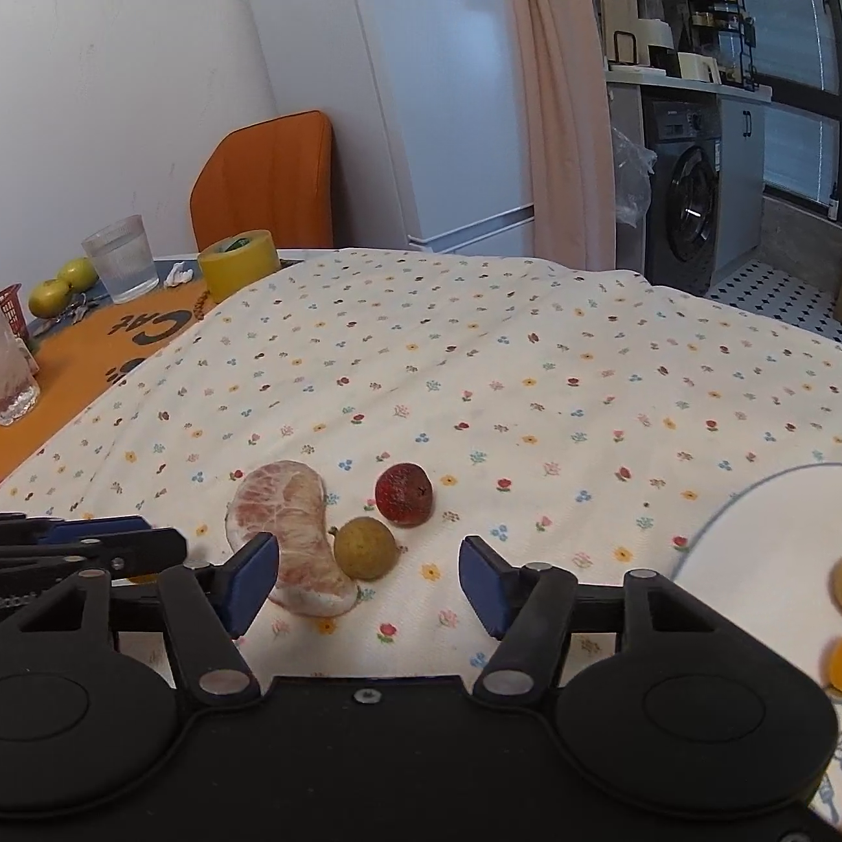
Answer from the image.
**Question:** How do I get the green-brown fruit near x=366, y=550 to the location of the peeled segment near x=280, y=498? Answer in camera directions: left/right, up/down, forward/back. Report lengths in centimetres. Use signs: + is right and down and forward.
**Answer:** -4.0, -1.5, 3.5

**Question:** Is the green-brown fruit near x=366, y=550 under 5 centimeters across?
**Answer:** Yep

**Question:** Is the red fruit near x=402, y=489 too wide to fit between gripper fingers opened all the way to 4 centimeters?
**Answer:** Nope

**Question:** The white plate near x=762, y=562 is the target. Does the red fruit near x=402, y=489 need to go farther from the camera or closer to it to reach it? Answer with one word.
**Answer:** closer

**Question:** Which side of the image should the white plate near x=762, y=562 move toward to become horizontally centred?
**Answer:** left

